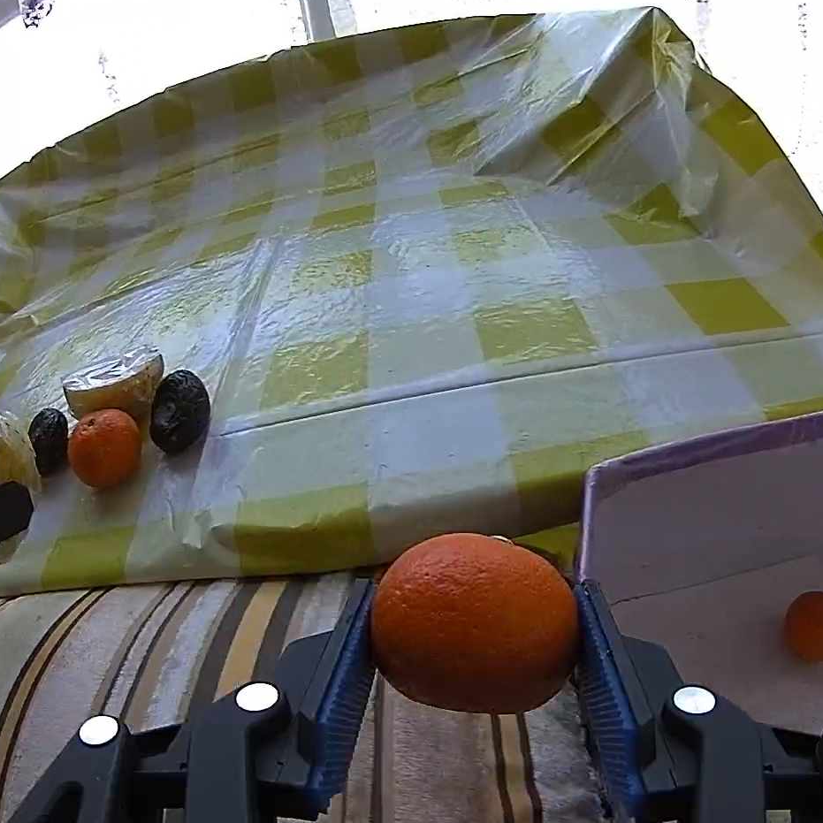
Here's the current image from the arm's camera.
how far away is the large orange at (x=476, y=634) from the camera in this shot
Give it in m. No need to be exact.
Approximately 0.10 m
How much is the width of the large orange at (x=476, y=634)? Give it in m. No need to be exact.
Approximately 0.04 m
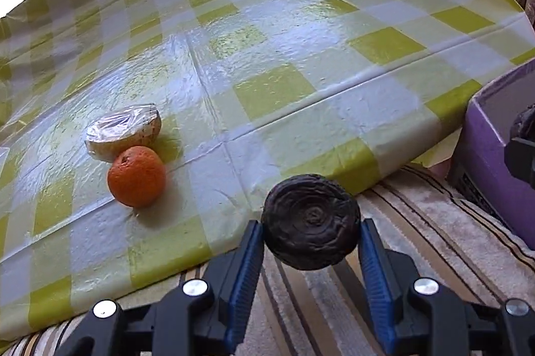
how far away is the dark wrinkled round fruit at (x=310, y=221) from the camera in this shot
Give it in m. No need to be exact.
Approximately 0.12 m
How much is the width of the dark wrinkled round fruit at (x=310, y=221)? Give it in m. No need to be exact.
Approximately 0.04 m
